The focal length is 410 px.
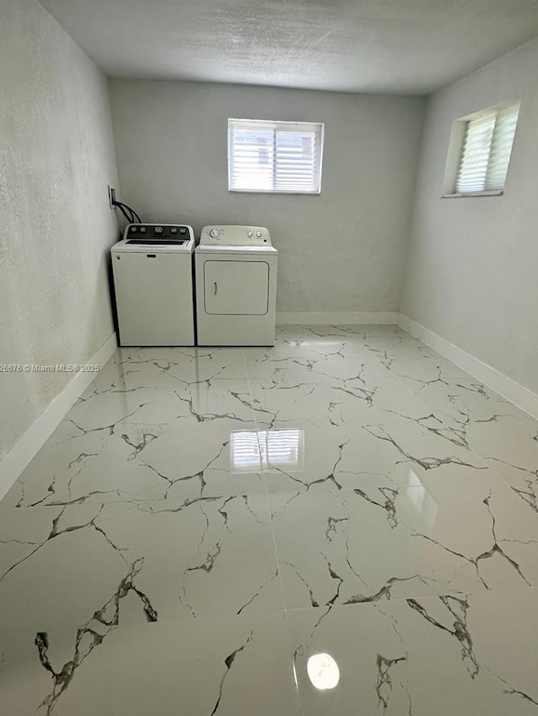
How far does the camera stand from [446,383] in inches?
116

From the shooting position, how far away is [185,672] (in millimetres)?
1087

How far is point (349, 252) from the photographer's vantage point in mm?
4103

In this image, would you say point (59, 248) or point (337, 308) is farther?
point (337, 308)

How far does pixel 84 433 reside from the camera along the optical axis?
7.22 ft

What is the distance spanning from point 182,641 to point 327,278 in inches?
138

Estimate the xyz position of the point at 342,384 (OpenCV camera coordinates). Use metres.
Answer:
(0.52, 0.19, 2.89)

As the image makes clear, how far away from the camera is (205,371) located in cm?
306

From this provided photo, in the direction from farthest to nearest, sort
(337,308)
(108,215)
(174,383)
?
1. (337,308)
2. (108,215)
3. (174,383)

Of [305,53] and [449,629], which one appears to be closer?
[449,629]

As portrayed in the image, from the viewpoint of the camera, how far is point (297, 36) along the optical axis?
2.42m

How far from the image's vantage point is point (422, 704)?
1.02 metres

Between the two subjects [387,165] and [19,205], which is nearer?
[19,205]

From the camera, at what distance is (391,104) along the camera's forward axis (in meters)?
3.71

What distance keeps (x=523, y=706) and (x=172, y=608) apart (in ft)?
3.26

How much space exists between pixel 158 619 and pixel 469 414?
208cm

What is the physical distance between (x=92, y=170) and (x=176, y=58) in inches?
37.6

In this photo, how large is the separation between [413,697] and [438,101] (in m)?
4.07

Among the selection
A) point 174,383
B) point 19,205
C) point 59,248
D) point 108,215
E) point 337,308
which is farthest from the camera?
point 337,308

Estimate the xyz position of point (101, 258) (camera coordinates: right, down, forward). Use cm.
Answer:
(-127, -75, 317)

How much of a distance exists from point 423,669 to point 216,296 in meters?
2.81

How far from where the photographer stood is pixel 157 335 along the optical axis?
3481 mm

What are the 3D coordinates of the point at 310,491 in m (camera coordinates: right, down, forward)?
(0.18, 0.59, 1.79)
